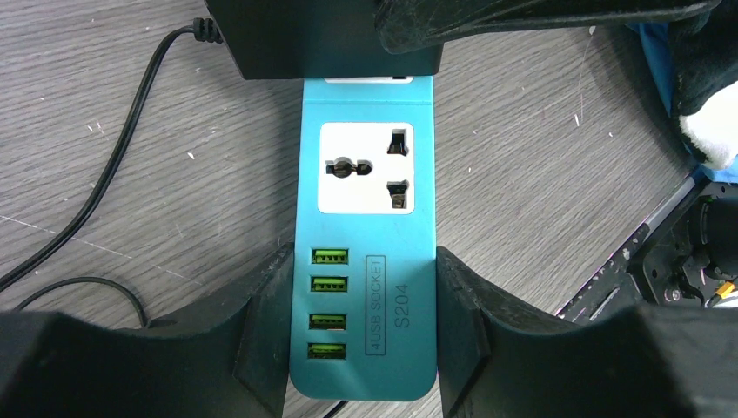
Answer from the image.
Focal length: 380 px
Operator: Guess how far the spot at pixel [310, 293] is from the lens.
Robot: 12.5 centimetres
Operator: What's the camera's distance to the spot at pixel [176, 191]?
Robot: 14.6 centimetres
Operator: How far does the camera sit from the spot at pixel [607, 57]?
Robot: 29.1 centimetres
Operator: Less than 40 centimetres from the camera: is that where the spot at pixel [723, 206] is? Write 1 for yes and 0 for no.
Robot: 1
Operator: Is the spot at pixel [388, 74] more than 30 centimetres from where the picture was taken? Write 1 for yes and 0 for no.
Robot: 0
